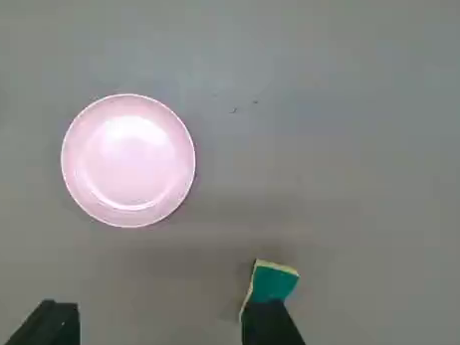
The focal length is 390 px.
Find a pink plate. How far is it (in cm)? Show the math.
Pixel: (128, 162)
Endpoints: (61, 161), (194, 161)
Apparent size = 194 − 61 = 133 px
True size ≈ 19.8 cm
Distance from the camera = focal length × true size ÷ apparent size = 390 × 19.8 ÷ 133 = 58.1 cm
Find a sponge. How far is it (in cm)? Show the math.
Pixel: (272, 282)
Endpoints: (249, 288), (284, 298)
Apparent size = √((284 − 249)² + (298 − 288)²) = 36 px
True size ≈ 5.7 cm
Distance from the camera = focal length × true size ÷ apparent size = 390 × 5.7 ÷ 36 = 61.8 cm
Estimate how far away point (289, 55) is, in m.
0.57
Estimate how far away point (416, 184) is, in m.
0.60
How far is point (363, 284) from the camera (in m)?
0.62
